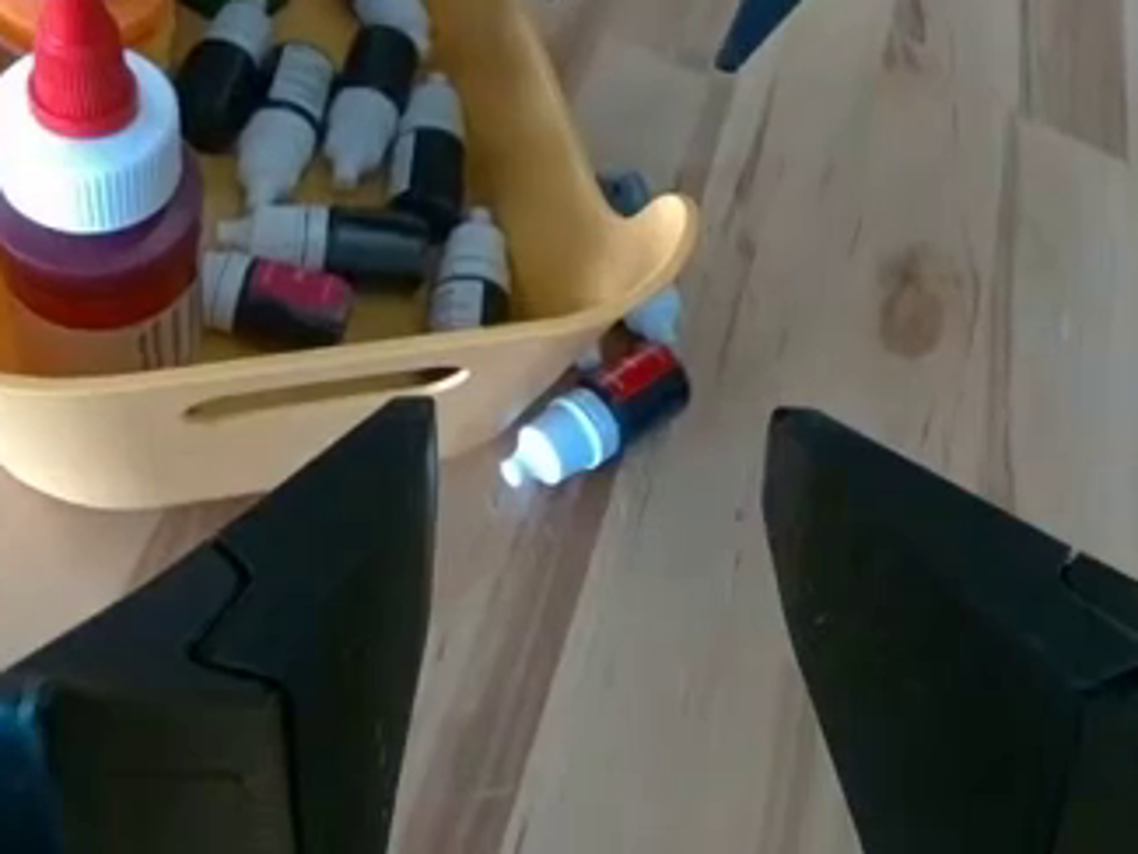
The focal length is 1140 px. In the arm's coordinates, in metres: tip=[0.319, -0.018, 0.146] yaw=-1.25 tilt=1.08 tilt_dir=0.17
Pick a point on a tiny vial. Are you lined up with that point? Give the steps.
Tiny vial: at (625, 397)
Spot straight below the gripper: (381, 835)
Gap right in the picture ≈ 0.045 m
Gap up in the picture ≈ 0.088 m
Picture right, in the arm's axes = (cos(yaw), sin(yaw)) = (cos(-1.25), sin(-1.25)) = (0.315, -0.949)
Picture up, in the arm's axes = (-sin(yaw), cos(yaw)) = (0.949, 0.315)
Move = gap right · picture right + gap up · picture up = 0.045 · (0.315, -0.949) + 0.088 · (0.949, 0.315) = (0.098, -0.015) m
New position = tip + move = (0.319, -0.018) + (0.098, -0.015) = (0.417, -0.033) m
Length of the move = √(0.098² + (-0.015)²) = 0.099 m
Lined up (within 0.02 m)? 0.099 ≥ 0.02, so no
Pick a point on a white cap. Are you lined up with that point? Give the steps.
White cap: at (78, 183)
Spot straight below the gripper: (381, 835)
Gap right in the picture ≈ -0.066 m
Gap up in the picture ≈ 0.060 m
Picture right, in the arm's axes = (cos(yaw), sin(yaw)) = (cos(-1.25), sin(-1.25)) = (0.315, -0.949)
Picture up, in the arm's axes = (-sin(yaw), cos(yaw)) = (0.949, 0.315)
Move = gap right · picture right + gap up · picture up = -0.066 · (0.315, -0.949) + 0.060 · (0.949, 0.315) = (0.036, 0.082) m
New position = tip + move = (0.319, -0.018) + (0.036, 0.082) = (0.355, 0.064) m
Length of the move = √(0.036² + 0.082²) = 0.090 m
Lined up (within 0.02 m)? 0.090 ≥ 0.02, so no
